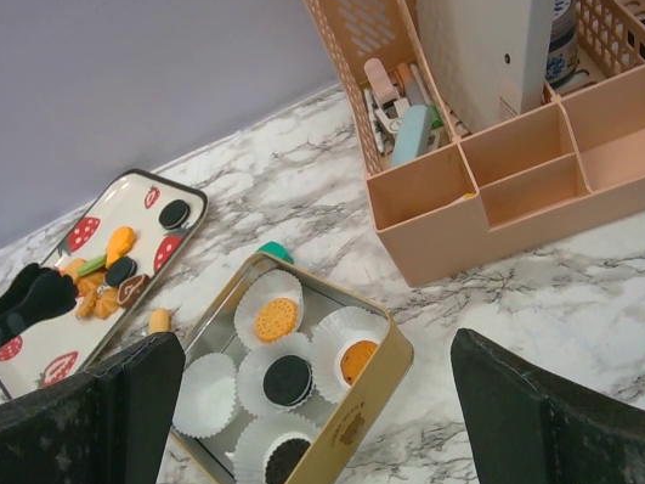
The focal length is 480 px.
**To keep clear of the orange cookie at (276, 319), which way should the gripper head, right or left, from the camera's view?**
right

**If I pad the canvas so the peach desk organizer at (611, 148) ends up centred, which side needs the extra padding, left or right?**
right

